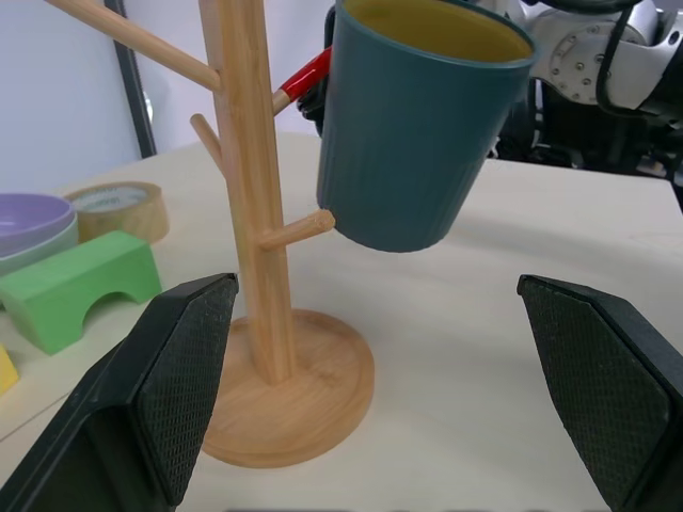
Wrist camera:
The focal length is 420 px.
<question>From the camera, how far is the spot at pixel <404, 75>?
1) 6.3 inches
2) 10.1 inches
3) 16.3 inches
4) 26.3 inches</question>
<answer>1) 6.3 inches</answer>
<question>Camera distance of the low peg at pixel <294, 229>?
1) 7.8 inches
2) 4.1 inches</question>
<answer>1) 7.8 inches</answer>
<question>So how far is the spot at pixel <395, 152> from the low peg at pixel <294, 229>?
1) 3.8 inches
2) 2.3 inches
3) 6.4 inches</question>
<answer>2) 2.3 inches</answer>
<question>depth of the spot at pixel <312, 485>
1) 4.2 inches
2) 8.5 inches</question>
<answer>2) 8.5 inches</answer>
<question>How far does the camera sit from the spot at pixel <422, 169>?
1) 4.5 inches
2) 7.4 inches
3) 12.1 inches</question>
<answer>2) 7.4 inches</answer>
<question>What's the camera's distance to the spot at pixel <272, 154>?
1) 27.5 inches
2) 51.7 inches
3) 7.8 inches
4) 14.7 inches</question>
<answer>3) 7.8 inches</answer>
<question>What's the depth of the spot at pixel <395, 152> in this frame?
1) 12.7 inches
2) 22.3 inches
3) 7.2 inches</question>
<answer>3) 7.2 inches</answer>
